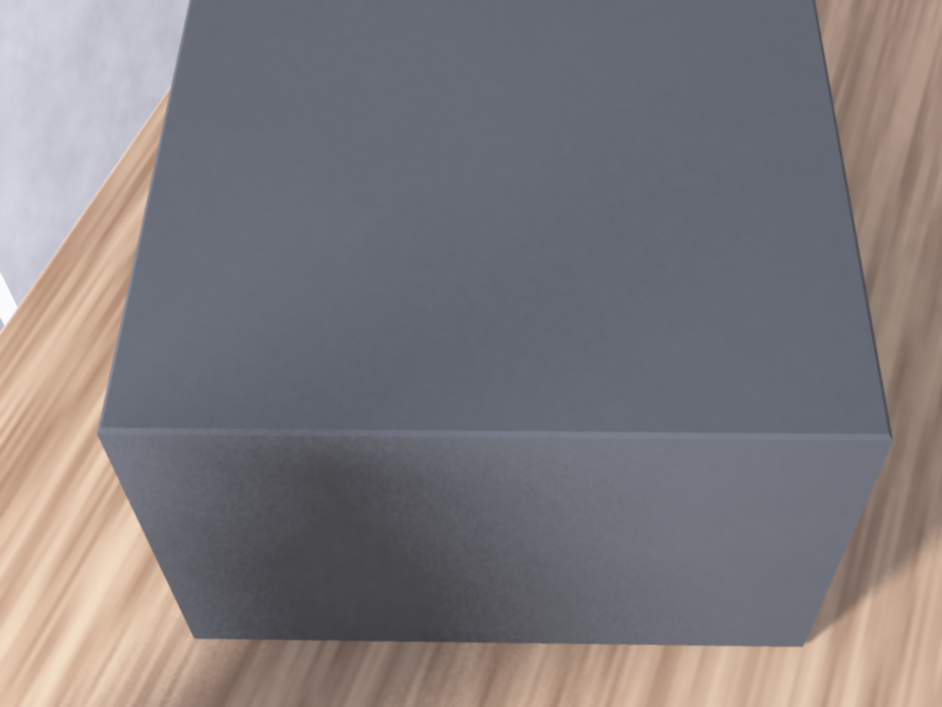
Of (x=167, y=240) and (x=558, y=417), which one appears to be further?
(x=167, y=240)

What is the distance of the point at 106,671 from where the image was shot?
11.84 inches

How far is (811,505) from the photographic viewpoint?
247mm

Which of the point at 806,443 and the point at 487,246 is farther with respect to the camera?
the point at 487,246

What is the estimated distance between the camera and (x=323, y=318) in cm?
24.5

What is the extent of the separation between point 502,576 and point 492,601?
1.2 centimetres

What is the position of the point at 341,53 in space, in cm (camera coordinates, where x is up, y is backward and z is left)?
(6.2, -28.4, 2.7)

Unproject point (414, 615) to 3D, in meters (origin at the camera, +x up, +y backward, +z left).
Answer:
(-0.056, -0.291, 0.012)

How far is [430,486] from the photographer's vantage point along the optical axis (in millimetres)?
245

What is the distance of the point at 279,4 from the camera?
29.3 cm

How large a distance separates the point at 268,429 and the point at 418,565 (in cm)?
5.4

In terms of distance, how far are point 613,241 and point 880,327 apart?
12.4 centimetres

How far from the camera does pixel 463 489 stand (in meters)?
0.24

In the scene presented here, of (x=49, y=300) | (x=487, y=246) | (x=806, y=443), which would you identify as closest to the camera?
(x=806, y=443)

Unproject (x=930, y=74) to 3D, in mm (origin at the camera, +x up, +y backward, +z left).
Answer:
(82, -400, -135)

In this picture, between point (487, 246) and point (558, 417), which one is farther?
point (487, 246)

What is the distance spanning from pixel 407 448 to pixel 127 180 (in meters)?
0.18

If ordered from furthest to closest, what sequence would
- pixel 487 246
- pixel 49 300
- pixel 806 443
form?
pixel 49 300 → pixel 487 246 → pixel 806 443

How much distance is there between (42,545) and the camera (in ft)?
1.05

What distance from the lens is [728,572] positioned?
0.27m

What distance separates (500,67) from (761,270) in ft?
0.23

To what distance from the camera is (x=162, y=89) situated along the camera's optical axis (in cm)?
155.9
